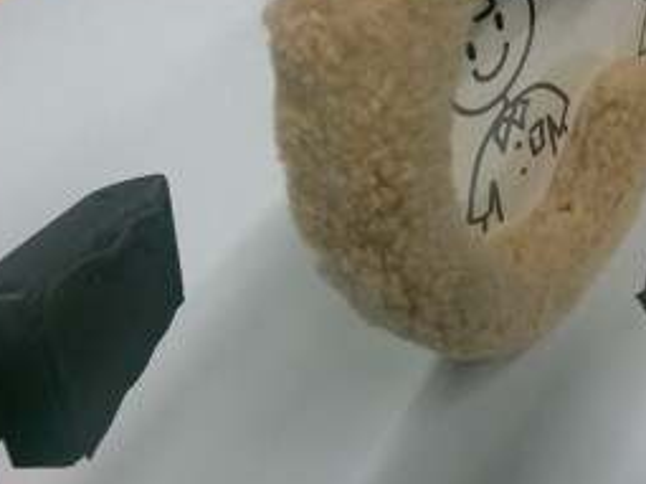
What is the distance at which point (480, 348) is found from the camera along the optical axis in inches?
4.34

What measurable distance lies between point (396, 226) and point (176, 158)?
16.6cm

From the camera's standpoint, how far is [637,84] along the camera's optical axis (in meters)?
0.14

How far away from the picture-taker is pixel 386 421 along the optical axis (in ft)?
0.49

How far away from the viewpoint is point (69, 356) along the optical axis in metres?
0.07

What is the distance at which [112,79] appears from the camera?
0.900 ft

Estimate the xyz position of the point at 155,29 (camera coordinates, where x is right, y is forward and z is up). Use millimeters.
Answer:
(-88, 298, 113)

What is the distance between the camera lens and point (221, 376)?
16.8cm

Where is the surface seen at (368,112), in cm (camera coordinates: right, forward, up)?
(0.7, 7.7, 1.8)

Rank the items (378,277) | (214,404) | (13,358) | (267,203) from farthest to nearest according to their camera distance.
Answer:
(267,203), (214,404), (378,277), (13,358)

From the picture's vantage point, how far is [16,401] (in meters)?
0.07

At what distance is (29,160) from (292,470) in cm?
18.1

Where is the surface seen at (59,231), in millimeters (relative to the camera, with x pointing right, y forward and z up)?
(-36, 80, 1)

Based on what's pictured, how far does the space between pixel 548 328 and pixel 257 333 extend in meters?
0.09

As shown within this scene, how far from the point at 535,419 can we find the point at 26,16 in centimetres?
34.5

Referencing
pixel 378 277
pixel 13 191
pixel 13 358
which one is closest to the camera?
pixel 13 358

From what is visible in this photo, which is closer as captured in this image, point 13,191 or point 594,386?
point 594,386

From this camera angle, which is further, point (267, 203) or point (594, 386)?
point (267, 203)

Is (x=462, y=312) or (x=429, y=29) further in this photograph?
(x=462, y=312)

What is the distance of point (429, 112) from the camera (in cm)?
8.0

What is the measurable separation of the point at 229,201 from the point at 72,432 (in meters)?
0.15

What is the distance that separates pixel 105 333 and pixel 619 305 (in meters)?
0.14

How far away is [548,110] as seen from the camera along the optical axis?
13.0 centimetres
